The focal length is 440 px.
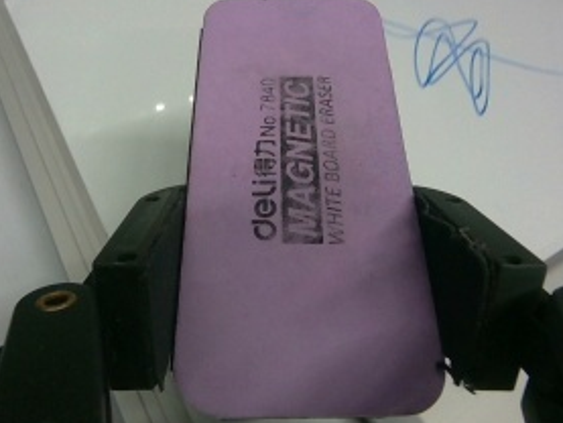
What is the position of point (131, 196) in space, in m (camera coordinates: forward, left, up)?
(0.167, 0.058, 0.006)

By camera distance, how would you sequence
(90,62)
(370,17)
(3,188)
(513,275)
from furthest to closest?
(90,62) > (3,188) > (370,17) > (513,275)

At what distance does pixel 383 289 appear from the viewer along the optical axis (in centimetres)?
8.6

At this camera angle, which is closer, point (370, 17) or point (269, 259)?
point (269, 259)

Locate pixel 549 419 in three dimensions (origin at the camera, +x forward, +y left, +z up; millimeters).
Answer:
(66, -39, -30)

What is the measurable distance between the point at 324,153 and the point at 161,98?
12.5cm

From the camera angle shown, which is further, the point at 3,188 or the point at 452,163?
the point at 452,163

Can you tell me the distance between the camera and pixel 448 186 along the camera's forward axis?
20.5 centimetres

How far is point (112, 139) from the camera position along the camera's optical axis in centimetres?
17.9

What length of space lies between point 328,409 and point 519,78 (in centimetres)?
25.3

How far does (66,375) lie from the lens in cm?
5.2

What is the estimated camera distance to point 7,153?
16.7 cm

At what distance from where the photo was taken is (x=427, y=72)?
24.7cm

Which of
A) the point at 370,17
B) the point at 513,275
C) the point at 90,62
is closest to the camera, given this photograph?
the point at 513,275

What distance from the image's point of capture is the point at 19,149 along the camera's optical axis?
0.169 m

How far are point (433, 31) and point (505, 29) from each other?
2.17 inches

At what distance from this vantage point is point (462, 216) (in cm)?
8.6

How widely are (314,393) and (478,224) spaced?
43mm

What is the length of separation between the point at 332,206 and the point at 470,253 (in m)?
0.027

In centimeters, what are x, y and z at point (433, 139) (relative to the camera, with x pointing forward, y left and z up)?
(22.0, -7.4, 3.5)

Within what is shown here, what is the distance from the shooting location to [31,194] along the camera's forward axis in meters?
0.161

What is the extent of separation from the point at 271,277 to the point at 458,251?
34 millimetres
